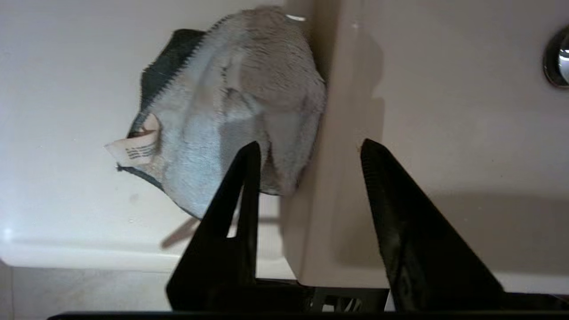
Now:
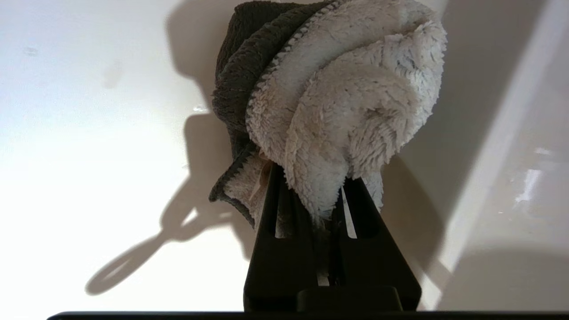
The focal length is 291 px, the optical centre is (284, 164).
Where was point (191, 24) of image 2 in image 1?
[134, 28]
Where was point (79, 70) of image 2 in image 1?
[69, 69]
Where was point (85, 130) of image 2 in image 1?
[77, 109]
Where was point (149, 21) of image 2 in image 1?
[107, 31]
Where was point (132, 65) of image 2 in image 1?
[101, 61]
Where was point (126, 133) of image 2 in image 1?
[103, 108]
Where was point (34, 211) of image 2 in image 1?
[52, 170]
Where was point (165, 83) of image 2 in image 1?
[123, 70]
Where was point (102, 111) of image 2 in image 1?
[86, 95]
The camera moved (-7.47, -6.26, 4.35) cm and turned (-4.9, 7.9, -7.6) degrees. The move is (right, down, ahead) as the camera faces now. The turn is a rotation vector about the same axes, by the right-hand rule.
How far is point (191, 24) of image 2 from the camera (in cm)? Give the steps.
In image 1: (134, 28)
Lens distortion: small
With the camera's turn undone = (134, 28) rotated by (4.9, -7.9, 7.6) degrees = (94, -42)
Parallax in x = 94 - 191 = -97 px
Pixels from centre = 94 - 284 = -190 px
Depth = (focal length · move right - pixels from centre · move ahead) / parallax = (291 · (-7.47) - (-190) · 4.35) / (-97) = (-2173.77 - (-826.5)) / (-97) = -1347.27 / (-97) = 13.9 cm
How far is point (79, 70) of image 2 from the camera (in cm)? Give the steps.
In image 1: (69, 69)
Lens distortion: small
With the camera's turn undone = (69, 69) rotated by (4.9, -7.9, 7.6) degrees = (8, -9)
Parallax in y = -9 - 70 = -79 px
Pixels from centre = -9 - 164 = -173 px
Depth = (focal length · move down - pixels from centre · move ahead) / parallax = (291 · (-6.26) - (-173) · 4.35) / (-79) = (-1821.66 - (-752.55)) / (-79) = -1069.11 / (-79) = 13.5 cm
